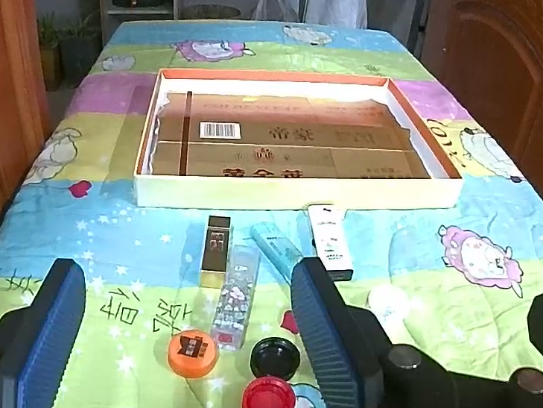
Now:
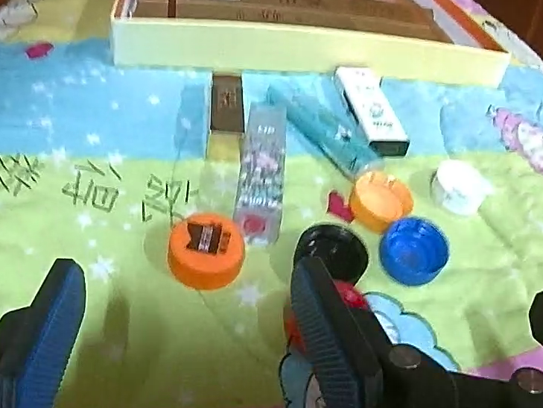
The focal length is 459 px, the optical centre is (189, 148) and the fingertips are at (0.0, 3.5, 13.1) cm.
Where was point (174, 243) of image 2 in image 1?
[171, 349]
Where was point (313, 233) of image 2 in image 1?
[264, 344]
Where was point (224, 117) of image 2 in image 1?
[213, 257]
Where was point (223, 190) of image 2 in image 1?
[209, 311]
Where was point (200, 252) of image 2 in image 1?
[187, 356]
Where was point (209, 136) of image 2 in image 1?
[202, 271]
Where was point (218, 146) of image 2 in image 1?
[209, 277]
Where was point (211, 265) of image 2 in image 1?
[194, 364]
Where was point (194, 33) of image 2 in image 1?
[196, 185]
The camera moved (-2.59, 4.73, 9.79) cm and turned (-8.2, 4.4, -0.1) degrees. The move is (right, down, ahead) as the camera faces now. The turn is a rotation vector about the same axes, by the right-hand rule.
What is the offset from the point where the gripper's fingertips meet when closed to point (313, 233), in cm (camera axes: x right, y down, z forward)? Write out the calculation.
Match in image 1: (264, 344)
Lens distortion: large, but it has little effect on this depth
With the camera's turn undone = (264, 344) rotated by (8.2, -4.4, 0.1) degrees = (225, 269)
Disparity in x = 225 - 313 = -88 px
Pixels from centre = 225 - 189 = 36 px
Depth = (focal length · move right - pixels from centre · move ahead) / disparity = (459 · (-2.59) - 36 · 9.79) / (-88) = (-1188.81 - 352.44) / (-88) = -1541.25 / (-88) = 17.5 cm
Right of the camera ≈ 4.9 cm
Down from the camera ≈ 3.3 cm
From the fingertips = (right, down, depth) - fingertips = (4.9, 3.3, 17.5) - (0.0, 3.5, 13.1) = (4.9, -0.2, 4.4) cm
Between the fingers? no
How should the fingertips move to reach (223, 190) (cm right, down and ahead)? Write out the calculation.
Match in image 1: (209, 311)
Lens distortion: small
With the camera's turn undone = (209, 311) rotated by (8.2, -4.4, 0.1) degrees = (173, 240)
Disparity in x = 173 - 223 = -50 px
Pixels from centre = 173 - 189 = -16 px
Depth = (focal length · move right - pixels from centre · move ahead) / disparity = (459 · (-2.59) - (-16) · 9.79) / (-50) = (-1188.81 - (-156.64)) / (-50) = -1032.17 / (-50) = 20.6 cm
Right of the camera = (x - centre x) · depth / focal length = (223 - 189) · 20.6 / 459 = 1.5 cm
Down from the camera = (y - centre y) · depth / focal length = (190 - 148) · 20.6 / 459 = 1.9 cm
From the fingertips = (right, down, depth) - fingertips = (1.5, 1.9, 20.6) - (0.0, 3.5, 13.1) = (1.5, -1.6, 7.5) cm
Between the fingers? no
